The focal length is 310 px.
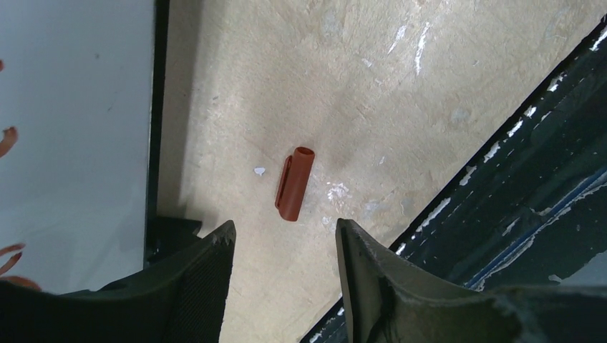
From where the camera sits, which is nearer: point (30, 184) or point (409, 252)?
point (30, 184)

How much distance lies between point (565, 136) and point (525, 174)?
0.087 feet

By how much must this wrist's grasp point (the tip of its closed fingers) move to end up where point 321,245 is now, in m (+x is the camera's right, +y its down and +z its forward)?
(0.017, 0.020, 0.049)

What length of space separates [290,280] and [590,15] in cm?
21.4

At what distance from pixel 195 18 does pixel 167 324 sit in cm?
12.2

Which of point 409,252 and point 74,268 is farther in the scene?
point 409,252

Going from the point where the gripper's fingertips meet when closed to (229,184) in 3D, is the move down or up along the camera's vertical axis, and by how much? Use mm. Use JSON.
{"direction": "up", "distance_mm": 20}

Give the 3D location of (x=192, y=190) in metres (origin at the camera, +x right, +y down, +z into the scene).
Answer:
(-0.066, 0.009, 0.175)

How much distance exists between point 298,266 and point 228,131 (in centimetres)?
10.1

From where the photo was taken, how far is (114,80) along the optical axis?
0.11 metres

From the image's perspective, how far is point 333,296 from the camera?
221mm

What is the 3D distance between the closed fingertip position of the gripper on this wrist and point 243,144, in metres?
0.05

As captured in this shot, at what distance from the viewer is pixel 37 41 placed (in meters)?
0.09

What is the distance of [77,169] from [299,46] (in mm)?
103

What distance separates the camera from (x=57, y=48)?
9.0 centimetres

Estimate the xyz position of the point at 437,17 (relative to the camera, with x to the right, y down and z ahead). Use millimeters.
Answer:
(58, -70, 136)

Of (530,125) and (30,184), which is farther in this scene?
(530,125)

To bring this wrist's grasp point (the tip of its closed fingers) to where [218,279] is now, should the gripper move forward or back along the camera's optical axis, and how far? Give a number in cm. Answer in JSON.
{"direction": "back", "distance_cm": 3.4}

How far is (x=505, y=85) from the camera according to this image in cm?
15.1

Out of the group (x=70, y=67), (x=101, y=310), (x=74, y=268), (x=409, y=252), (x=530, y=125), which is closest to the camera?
(x=101, y=310)

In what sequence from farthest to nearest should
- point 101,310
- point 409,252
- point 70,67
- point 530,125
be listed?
point 409,252
point 530,125
point 70,67
point 101,310

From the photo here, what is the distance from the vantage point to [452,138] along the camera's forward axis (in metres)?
0.16

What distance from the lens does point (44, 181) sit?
0.10 meters

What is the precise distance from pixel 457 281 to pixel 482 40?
152mm

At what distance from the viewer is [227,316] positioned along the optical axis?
0.748 ft

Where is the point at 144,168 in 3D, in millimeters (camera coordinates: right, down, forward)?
(-73, -2, 136)

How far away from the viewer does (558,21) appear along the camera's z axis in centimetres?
13.8
